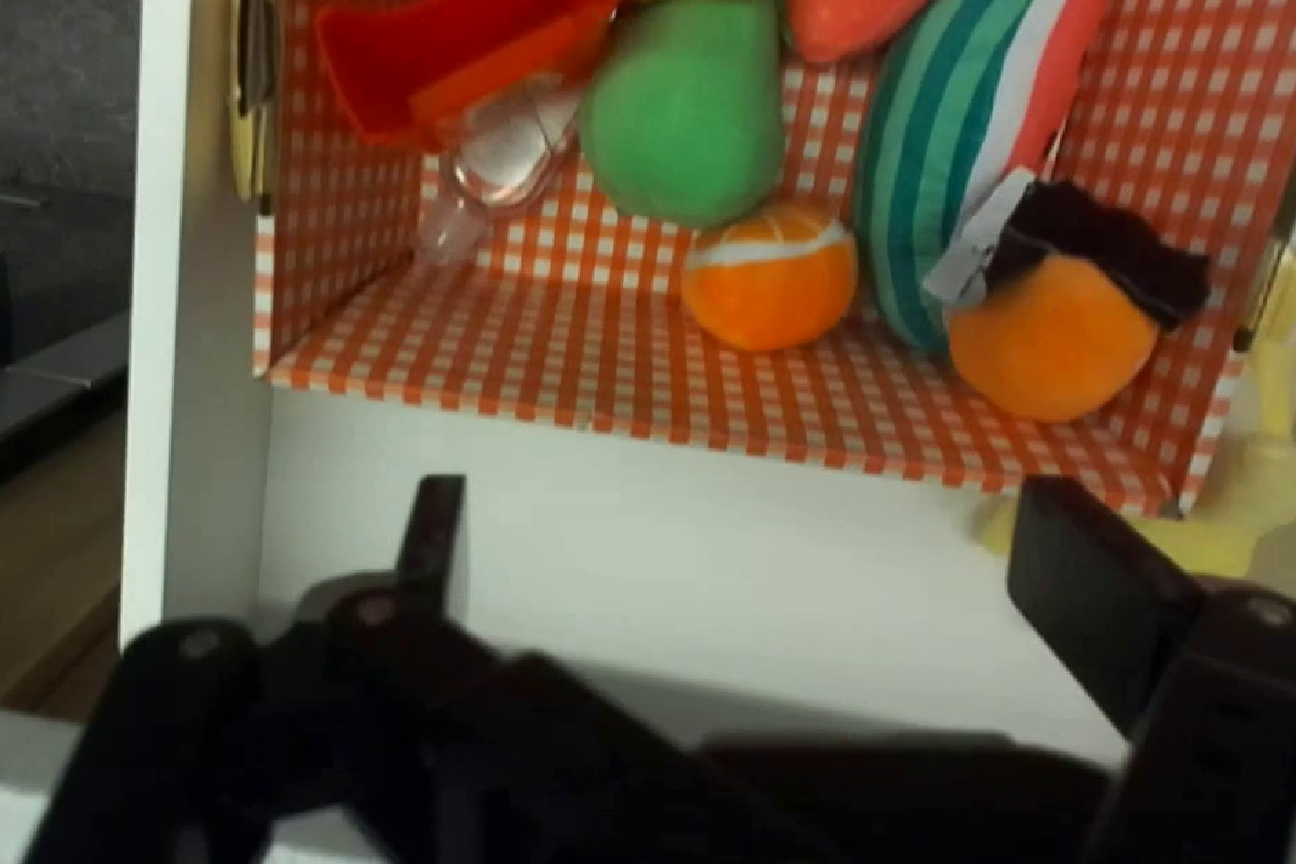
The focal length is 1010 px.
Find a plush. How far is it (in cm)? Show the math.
Pixel: (975, 90)
Endpoints: (885, 63), (1047, 146)
Span in the image = √((1047 − 885)² + (146 − 63)²) = 182 px
Real span ≈ 5.1 cm
Depth = focal length × real span / span in the image = 1010 × 5.1 / 182 = 28.3 cm
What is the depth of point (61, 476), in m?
0.470
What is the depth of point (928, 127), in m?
0.287
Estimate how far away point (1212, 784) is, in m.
0.081
